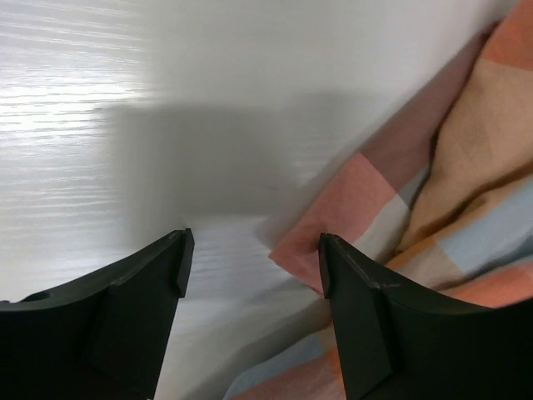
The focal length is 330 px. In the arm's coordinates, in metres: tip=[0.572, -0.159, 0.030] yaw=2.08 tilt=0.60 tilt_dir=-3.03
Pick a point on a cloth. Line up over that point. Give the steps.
Cloth: at (439, 212)
Spot straight below the gripper: (250, 234)
Error right in the picture: about 0.093 m
Error up in the picture: about 0.007 m
Picture right, in the arm's axes = (cos(yaw), sin(yaw)) = (cos(2.08), sin(2.08)) = (-0.487, 0.873)
Picture up, in the arm's axes = (-sin(yaw), cos(yaw)) = (-0.873, -0.487)
Move = error right * picture right + error up * picture up = 0.093 * (-0.487, 0.873) + 0.007 * (-0.873, -0.487) = (-0.051, 0.078) m
Goal = tip + move = (0.572, -0.159) + (-0.051, 0.078) = (0.521, -0.081) m
Distance to move = sqrt((-0.051)^2 + 0.078^2) = 0.093 m
Lined up before moving (within 0.02 m)? 0.093 >= 0.02, so no
